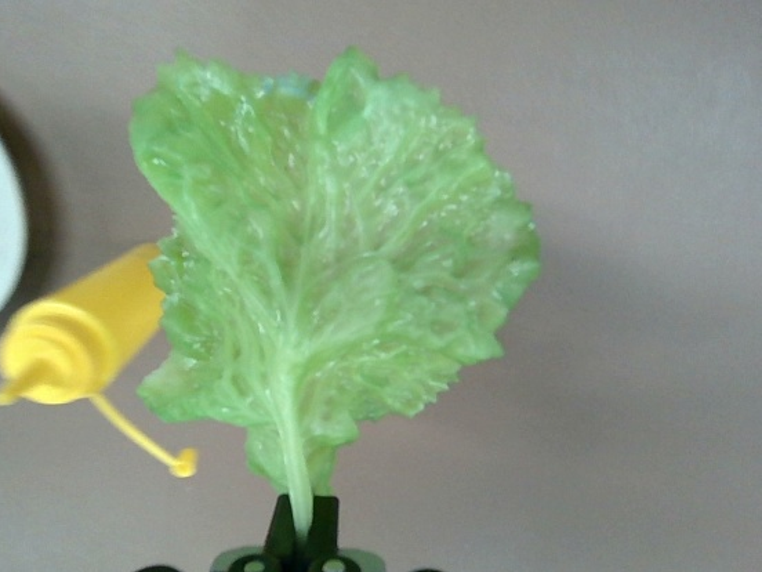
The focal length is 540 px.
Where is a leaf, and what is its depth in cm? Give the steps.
Position in the image: (330, 270)
Edge pixels: (164, 418), (427, 90)
Size in pixels = sqrt((427 - 164)^2 + (418 - 90)^2) = 420 px
True size: about 12.8 cm
Distance = focal length * true size / size in pixels = 540 * 12.8 / 420 = 16.5 cm
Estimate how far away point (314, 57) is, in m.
0.30
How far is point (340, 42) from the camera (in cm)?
29.9
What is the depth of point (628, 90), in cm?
30.6
